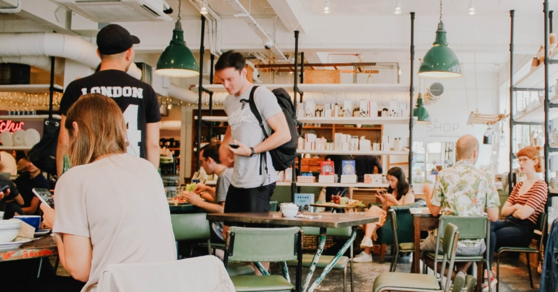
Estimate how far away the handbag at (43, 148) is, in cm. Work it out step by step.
Edges: (47, 119), (43, 171)
Physical size ≈ 29.1 cm
Size in pixels = √((47 − 43)² + (171 − 119)²) = 52 px
Focal length ≈ 530 px
Distance = focal length × physical size / size in pixels = 530 × 29.1 / 52 = 296.6 cm
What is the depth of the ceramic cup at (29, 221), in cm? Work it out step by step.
Edges: (14, 216), (38, 231)
Physical size ≈ 11.6 cm
Size in pixels = √((38 − 14)² + (231 − 216)²) = 28 px
Distance = focal length × physical size / size in pixels = 530 × 11.6 / 28 = 219.6 cm
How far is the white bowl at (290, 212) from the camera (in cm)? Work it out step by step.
Edges: (281, 211), (298, 211)
Physical size ≈ 10.5 cm
Size in pixels = 298 − 281 = 17 px
Distance = focal length × physical size / size in pixels = 530 × 10.5 / 17 = 327.4 cm
